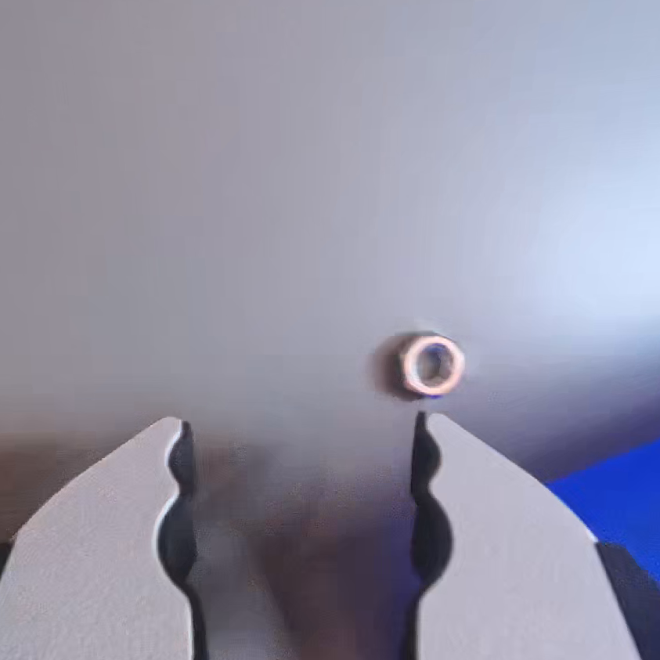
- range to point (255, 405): 17 centimeters
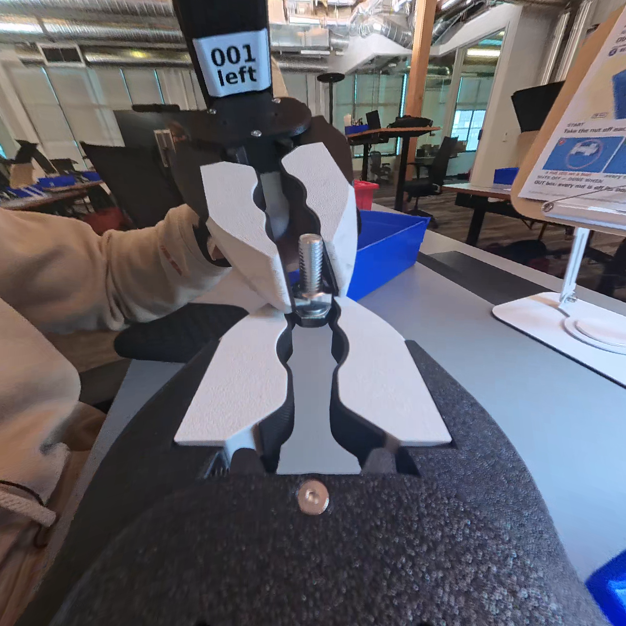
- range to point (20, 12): 350 centimeters
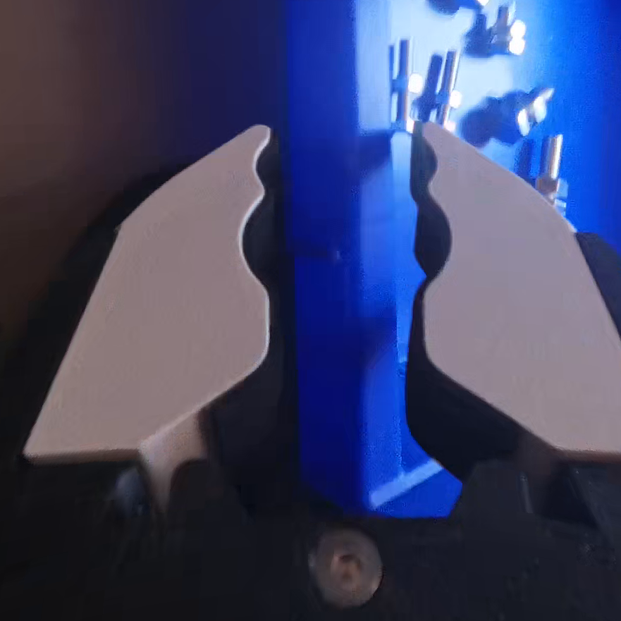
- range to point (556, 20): 25 centimeters
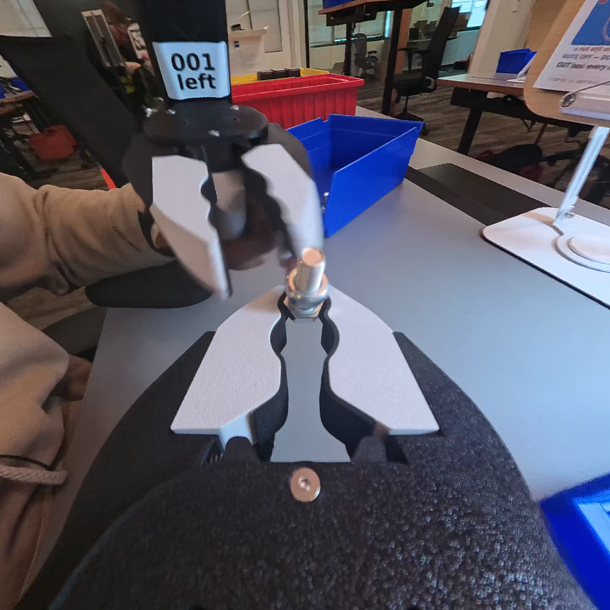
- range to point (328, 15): 286 centimeters
